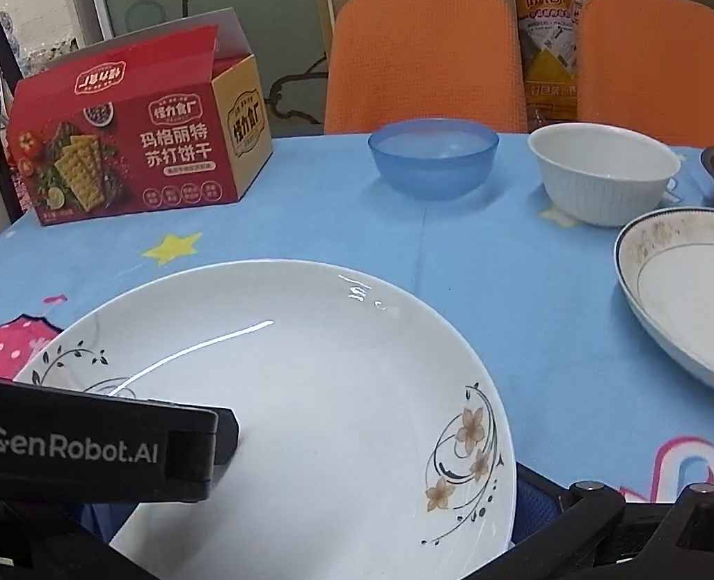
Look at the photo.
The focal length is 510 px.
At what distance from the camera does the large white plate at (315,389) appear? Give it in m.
0.162
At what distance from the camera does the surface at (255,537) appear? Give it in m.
0.129
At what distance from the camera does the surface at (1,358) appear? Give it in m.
0.280
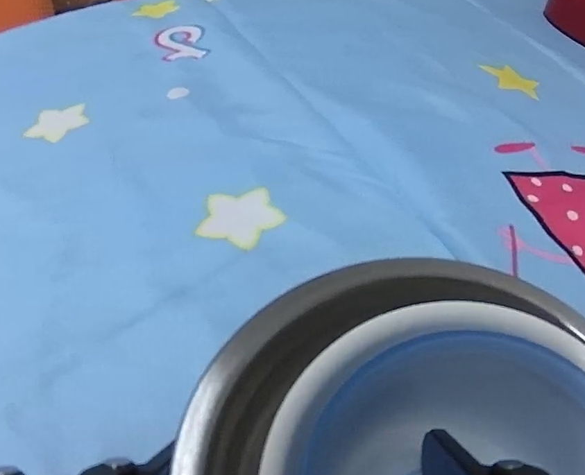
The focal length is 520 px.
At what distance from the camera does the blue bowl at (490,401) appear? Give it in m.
0.137
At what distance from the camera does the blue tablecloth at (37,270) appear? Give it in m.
0.198
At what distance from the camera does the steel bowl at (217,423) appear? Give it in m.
0.109
